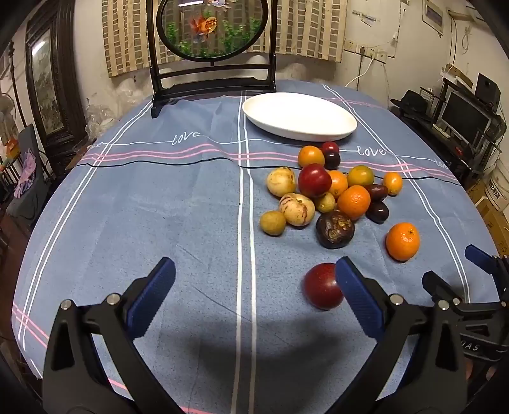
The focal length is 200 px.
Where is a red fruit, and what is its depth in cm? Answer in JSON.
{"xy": [315, 182], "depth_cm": 20.6}
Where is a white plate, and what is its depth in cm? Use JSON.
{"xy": [299, 117], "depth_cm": 41.6}
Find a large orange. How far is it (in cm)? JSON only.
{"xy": [401, 239], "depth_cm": 16.8}
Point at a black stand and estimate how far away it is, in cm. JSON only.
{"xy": [161, 96], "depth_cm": 47.5}
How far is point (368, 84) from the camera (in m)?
0.984
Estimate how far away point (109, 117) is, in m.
1.035
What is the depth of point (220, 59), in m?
0.429
